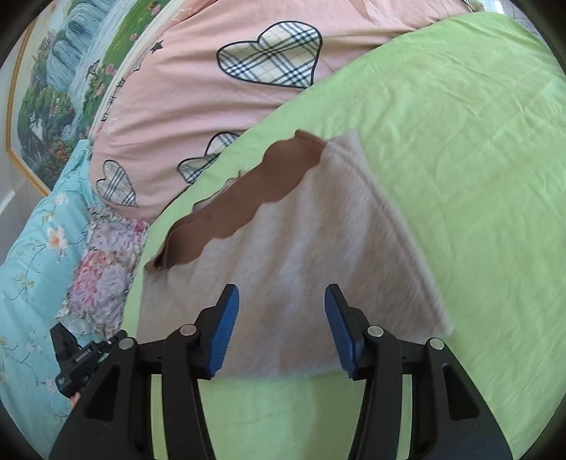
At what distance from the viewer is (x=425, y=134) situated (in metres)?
0.175

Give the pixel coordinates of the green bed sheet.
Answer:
[460,141]

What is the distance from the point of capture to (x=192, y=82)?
1.147 ft

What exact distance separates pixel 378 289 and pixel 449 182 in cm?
11.0

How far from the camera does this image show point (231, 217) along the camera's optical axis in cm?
30.1

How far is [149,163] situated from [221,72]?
0.305 meters

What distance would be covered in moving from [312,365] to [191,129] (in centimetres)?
49.8

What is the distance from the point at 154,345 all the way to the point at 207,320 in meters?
0.027

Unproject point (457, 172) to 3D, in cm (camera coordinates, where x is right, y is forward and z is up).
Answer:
(14.8, 13.5, 5.3)

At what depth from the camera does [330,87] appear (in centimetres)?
32.9

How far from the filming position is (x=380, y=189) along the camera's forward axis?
0.528 feet

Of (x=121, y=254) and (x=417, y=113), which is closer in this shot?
(x=417, y=113)

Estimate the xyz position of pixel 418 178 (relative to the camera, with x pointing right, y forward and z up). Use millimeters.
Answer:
(124, 165, 52)

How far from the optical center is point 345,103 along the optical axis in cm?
29.4

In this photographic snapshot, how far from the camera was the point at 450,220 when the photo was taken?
0.126 metres

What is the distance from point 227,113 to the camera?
41.6cm

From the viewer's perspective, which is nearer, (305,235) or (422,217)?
(422,217)

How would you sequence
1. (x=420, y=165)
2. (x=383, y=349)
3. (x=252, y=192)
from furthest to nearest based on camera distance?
(x=252, y=192)
(x=420, y=165)
(x=383, y=349)
